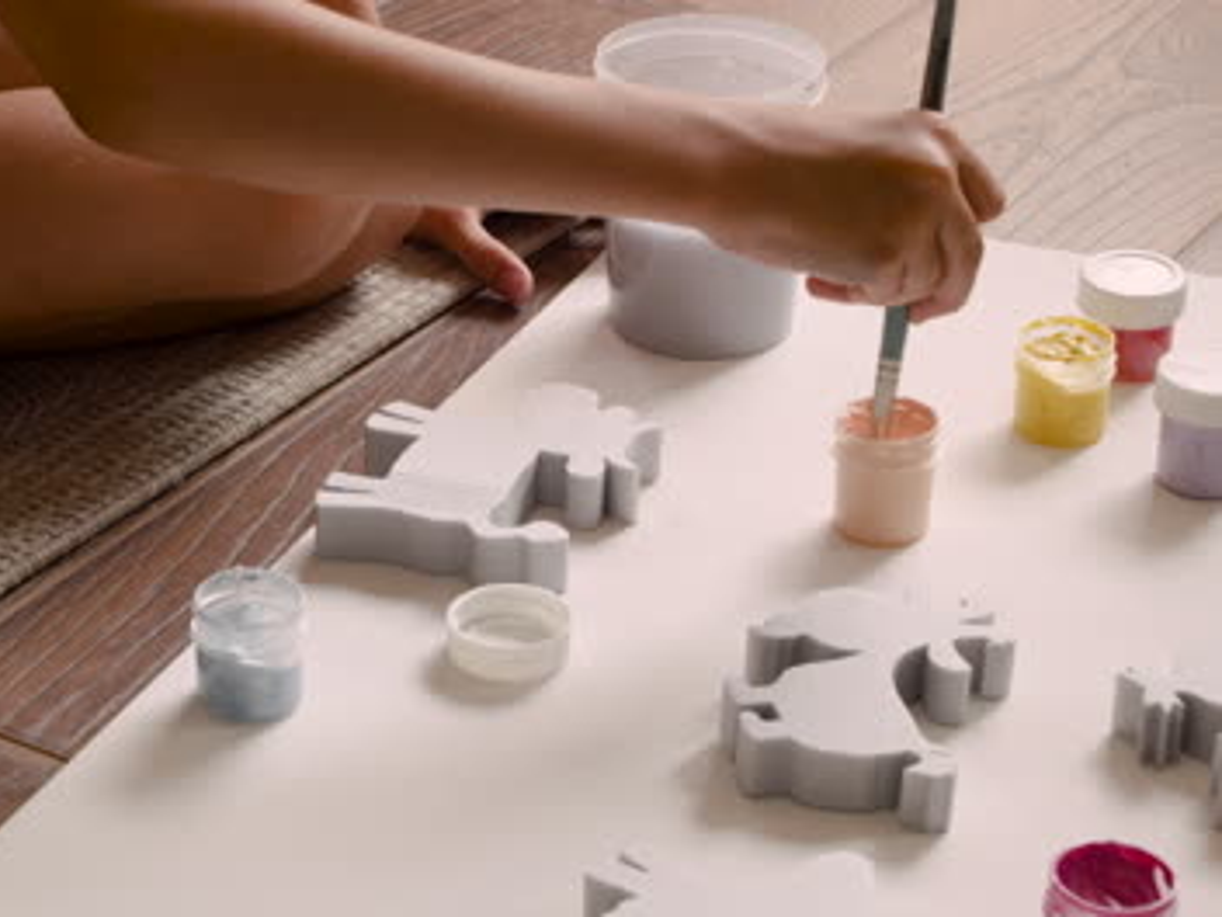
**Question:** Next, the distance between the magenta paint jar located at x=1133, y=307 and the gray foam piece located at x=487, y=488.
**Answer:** Going straight from the magenta paint jar located at x=1133, y=307 to the gray foam piece located at x=487, y=488 covers 21.2 cm.

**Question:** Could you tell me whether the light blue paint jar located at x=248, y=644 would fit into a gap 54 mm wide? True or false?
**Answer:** true

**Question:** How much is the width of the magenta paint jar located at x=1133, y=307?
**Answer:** Width-wise, the magenta paint jar located at x=1133, y=307 comes in at 3.2 cm.

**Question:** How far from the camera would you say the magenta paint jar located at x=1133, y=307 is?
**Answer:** The range from the camera to the magenta paint jar located at x=1133, y=307 is 103.3 cm.

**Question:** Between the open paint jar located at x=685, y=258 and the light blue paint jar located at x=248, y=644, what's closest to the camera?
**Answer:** When the open paint jar located at x=685, y=258 and the light blue paint jar located at x=248, y=644 are compared by distance to the camera, the closer is the light blue paint jar.

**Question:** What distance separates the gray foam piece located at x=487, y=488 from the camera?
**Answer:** In this image, the depth of the gray foam piece located at x=487, y=488 is roughly 97.3 cm.

